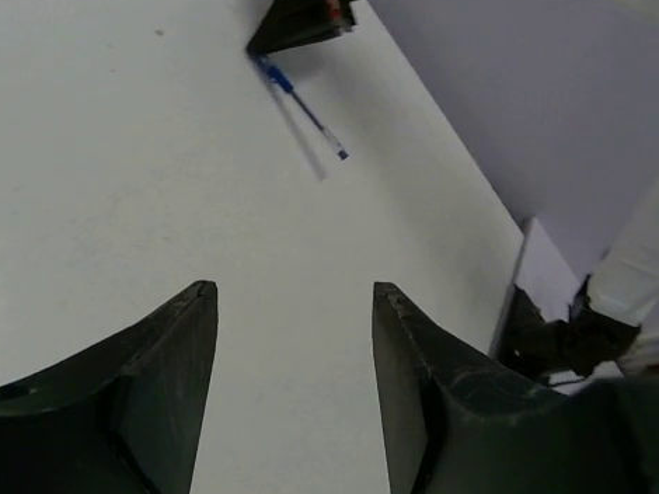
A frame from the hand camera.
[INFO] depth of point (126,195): 15 inches
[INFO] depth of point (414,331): 4 inches
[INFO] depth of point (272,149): 20 inches
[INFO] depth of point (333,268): 20 inches
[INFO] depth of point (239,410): 15 inches
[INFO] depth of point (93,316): 13 inches
